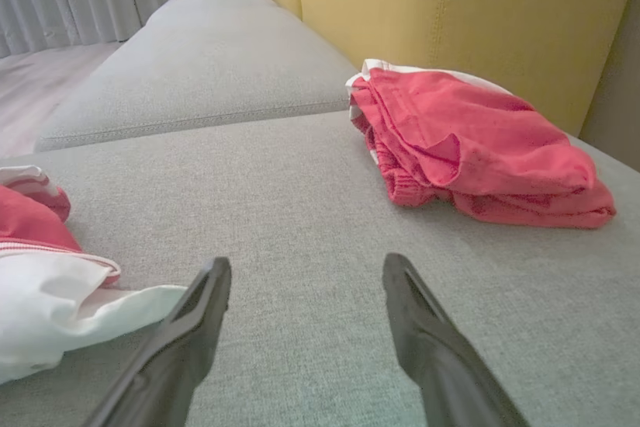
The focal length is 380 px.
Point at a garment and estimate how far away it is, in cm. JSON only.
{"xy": [468, 149], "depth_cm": 19.8}
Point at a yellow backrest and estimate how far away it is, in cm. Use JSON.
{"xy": [489, 1], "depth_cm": 47.8}
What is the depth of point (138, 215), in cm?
25.3
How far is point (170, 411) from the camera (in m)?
0.069
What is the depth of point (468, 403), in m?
0.066
